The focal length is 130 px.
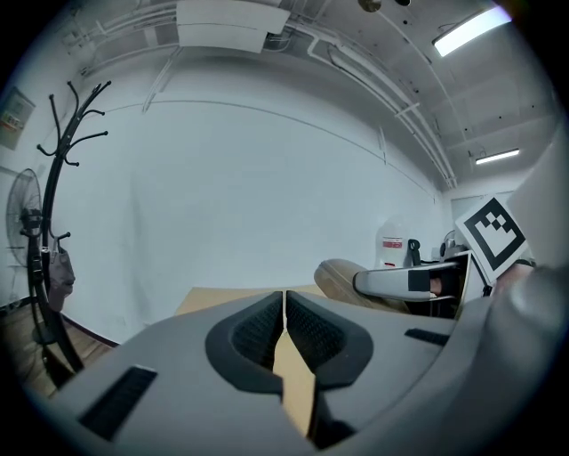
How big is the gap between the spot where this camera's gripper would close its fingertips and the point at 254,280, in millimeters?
894

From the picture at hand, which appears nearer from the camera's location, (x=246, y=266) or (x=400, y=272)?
(x=400, y=272)

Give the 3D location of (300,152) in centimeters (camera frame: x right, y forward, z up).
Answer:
(12.9, 110.0, 64.8)

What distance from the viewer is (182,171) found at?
778 millimetres

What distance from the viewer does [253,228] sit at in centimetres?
93.0

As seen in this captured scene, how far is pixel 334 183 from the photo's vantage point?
1.21 metres

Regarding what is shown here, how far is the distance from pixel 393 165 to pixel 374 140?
505mm

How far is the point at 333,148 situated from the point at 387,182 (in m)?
0.97

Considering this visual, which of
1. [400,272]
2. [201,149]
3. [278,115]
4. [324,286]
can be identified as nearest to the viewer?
[400,272]

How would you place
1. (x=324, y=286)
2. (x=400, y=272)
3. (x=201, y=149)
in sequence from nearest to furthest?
(x=400, y=272)
(x=324, y=286)
(x=201, y=149)

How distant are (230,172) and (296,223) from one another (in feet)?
2.04

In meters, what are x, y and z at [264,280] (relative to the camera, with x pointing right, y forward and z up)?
(-0.152, 0.930, -0.400)

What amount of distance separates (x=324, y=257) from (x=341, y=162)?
97.8 centimetres

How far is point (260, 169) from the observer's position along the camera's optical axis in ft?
3.19

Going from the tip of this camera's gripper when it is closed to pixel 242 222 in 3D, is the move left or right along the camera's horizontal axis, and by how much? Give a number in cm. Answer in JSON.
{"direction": "left", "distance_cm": 30.7}

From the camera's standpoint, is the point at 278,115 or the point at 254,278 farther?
the point at 278,115

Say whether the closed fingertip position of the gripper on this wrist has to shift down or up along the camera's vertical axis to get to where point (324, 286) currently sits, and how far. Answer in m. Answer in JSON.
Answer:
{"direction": "down", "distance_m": 0.037}

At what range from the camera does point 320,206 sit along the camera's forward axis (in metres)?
1.13

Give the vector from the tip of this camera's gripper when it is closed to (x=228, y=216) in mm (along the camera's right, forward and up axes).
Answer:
(-400, 765, 116)

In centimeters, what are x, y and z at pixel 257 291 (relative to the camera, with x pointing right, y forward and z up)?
(-18.9, 84.2, -44.2)

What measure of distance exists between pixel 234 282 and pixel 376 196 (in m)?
1.73

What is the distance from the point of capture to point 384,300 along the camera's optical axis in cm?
12.0

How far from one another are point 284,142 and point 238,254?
0.98m

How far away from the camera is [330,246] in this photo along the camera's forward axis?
1.14 meters

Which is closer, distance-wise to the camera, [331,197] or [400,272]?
[400,272]

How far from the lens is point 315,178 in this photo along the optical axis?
113.2 cm

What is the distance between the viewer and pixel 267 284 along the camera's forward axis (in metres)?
0.94
